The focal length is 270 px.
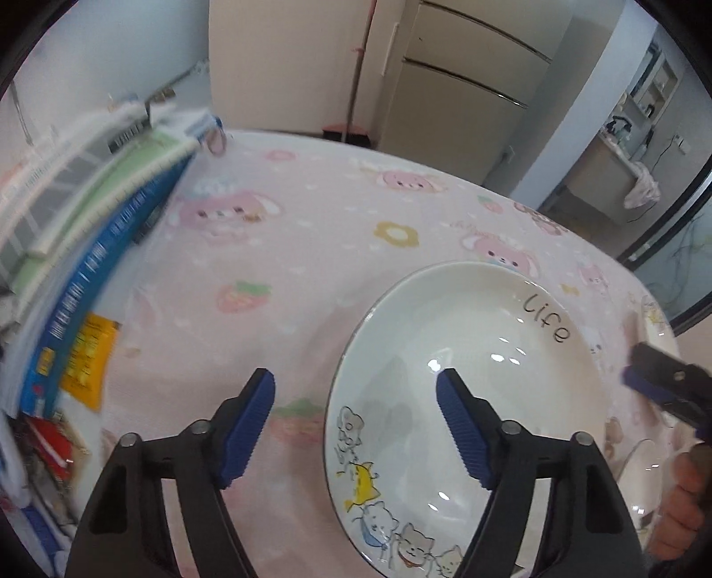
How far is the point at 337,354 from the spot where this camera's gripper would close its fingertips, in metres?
0.020

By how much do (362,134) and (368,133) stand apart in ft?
0.092

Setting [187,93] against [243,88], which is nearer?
[243,88]

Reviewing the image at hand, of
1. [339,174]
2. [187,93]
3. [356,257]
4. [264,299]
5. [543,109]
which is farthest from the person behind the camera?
[187,93]

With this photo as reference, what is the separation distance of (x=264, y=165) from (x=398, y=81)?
2.711 feet

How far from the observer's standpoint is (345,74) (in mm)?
896

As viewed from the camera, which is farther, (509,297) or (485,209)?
(485,209)

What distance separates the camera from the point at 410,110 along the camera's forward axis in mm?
803

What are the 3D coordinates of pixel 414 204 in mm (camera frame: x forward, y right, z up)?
(219, 49, 81)

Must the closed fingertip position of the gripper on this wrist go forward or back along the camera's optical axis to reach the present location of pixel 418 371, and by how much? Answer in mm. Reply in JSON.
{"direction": "forward", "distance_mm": 21}

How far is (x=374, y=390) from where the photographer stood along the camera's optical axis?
136mm

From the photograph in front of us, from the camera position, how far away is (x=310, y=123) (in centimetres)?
118.3

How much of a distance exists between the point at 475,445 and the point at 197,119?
0.945 ft

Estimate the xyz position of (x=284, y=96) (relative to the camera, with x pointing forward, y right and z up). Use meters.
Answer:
(1.054, -0.356, 1.017)

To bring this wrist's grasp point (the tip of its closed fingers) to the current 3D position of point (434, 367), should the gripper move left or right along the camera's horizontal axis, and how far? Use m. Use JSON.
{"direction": "right", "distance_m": 0.047}

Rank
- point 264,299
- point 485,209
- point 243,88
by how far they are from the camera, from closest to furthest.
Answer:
point 264,299 < point 485,209 < point 243,88

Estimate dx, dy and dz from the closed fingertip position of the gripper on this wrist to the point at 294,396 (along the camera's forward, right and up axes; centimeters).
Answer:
(0.2, -3.1, -1.5)

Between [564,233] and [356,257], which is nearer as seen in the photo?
[356,257]

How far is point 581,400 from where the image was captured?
0.519ft

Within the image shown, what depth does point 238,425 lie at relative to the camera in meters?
0.072

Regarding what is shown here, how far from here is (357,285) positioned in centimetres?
17.0

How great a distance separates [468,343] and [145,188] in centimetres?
24.9

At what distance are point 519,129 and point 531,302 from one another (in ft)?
4.845

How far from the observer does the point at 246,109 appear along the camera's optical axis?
1.133 metres

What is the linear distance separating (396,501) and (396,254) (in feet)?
0.512

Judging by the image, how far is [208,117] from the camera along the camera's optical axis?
17.9cm

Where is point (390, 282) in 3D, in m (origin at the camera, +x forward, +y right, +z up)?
(0.176, 0.022, 0.011)
